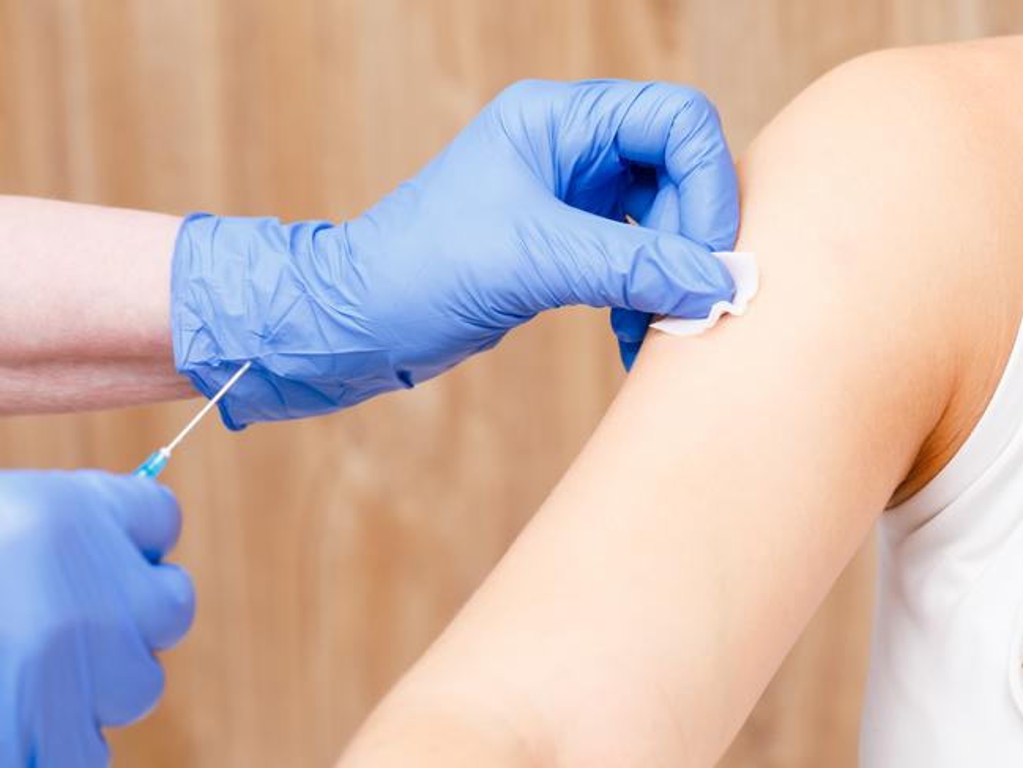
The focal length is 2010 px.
The depth of the blue latex glove at (465, 251) is 603 mm.
The z-distance from the camera to the syringe is 600 mm.
